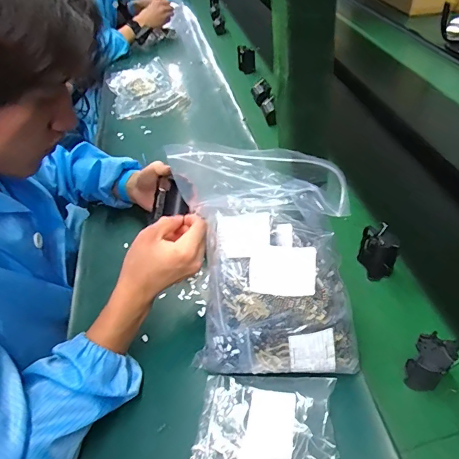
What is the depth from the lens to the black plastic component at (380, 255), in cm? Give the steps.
Edge pixels: (384, 222), (371, 281)
Real size parallel to the image plane ~ 8.8 cm
Size in the image = sqrt((384 - 371)**2 + (281 - 222)**2) = 60 px
Focal length ~ 380 px
Depth = focal length * real size / size in the image = 380 * 8.8 / 60 = 55.7 cm
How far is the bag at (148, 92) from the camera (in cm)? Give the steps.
Edge pixels: (111, 112), (186, 90)
Real size parallel to the image plane ~ 21.9 cm
Size in the image = sqrt((186 - 111)**2 + (112 - 90)**2) = 78 px
Depth = focal length * real size / size in the image = 380 * 21.9 / 78 = 106.7 cm
